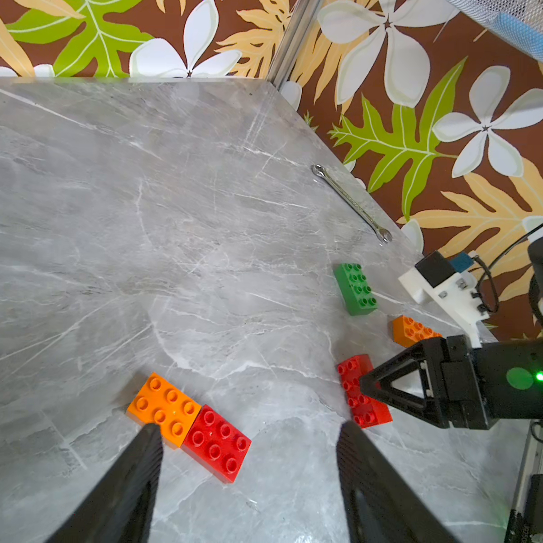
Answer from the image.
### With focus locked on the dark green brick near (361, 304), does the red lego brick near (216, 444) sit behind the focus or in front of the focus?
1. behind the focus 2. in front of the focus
2

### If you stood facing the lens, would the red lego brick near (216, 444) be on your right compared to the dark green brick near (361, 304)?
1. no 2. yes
2

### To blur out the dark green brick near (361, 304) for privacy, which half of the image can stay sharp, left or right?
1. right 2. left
2

